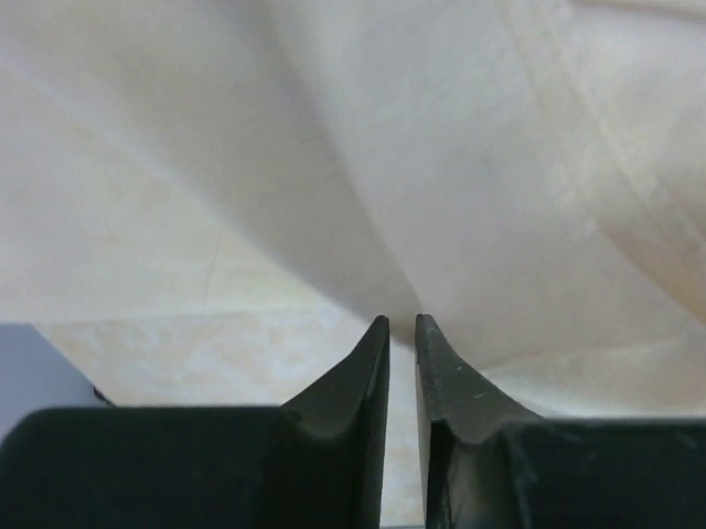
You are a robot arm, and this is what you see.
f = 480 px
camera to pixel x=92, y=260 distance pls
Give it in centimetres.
23.7 cm.
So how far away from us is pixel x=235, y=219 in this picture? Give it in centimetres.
20.2 cm.
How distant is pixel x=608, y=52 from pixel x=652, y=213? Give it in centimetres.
5.9 cm.
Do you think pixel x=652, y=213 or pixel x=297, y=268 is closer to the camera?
Pixel x=652, y=213.
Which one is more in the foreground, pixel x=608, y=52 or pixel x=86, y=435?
Pixel x=86, y=435.
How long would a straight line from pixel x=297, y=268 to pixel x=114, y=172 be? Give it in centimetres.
8.3 cm.
